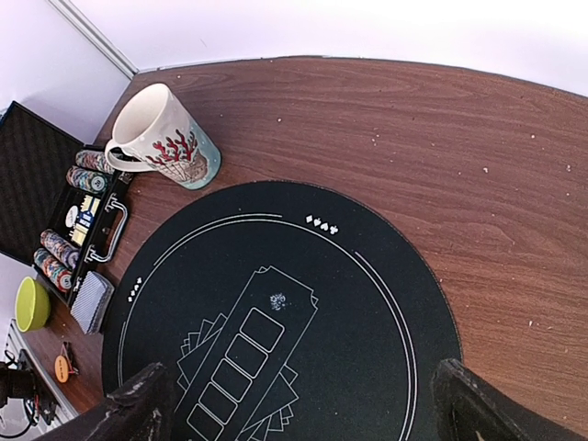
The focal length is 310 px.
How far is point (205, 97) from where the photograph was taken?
51.2 cm

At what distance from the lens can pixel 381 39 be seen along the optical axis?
0.387 meters

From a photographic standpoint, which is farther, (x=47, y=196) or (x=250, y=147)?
(x=47, y=196)

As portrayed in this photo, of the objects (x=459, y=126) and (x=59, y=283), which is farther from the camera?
(x=59, y=283)

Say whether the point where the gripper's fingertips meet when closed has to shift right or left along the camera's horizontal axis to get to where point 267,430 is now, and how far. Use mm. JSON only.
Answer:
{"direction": "left", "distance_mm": 34}

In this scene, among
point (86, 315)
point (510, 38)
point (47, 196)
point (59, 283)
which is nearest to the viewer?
point (510, 38)

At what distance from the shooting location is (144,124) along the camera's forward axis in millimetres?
361

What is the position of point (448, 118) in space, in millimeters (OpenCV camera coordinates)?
(185, -124, 342)

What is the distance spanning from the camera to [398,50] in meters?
0.393

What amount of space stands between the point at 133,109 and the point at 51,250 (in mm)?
348

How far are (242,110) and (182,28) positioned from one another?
0.797ft

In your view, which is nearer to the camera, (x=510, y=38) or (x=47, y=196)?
(x=510, y=38)

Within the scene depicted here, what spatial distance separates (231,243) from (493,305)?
0.993ft

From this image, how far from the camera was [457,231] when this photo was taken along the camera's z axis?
29.4cm

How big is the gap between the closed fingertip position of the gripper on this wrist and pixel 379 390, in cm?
21.8

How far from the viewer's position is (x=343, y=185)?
14.12 inches

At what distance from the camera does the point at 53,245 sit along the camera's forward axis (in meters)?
0.464

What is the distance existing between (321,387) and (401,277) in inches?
5.43

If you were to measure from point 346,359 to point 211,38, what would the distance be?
566mm

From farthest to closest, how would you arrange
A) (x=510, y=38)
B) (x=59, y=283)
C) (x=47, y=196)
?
(x=47, y=196) > (x=59, y=283) > (x=510, y=38)

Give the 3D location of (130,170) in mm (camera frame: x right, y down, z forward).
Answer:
(-238, -68, 398)

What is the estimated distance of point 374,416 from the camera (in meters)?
0.254

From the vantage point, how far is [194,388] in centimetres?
32.4

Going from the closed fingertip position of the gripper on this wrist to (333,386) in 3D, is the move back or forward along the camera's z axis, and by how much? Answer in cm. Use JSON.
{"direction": "forward", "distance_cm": 18.7}

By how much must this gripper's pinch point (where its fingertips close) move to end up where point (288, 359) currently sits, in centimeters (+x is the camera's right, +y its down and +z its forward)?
(-1.3, 9.3, 21.2)

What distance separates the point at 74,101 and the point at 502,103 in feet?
2.835

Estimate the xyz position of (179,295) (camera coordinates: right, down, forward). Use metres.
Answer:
(-0.154, 0.099, 0.377)
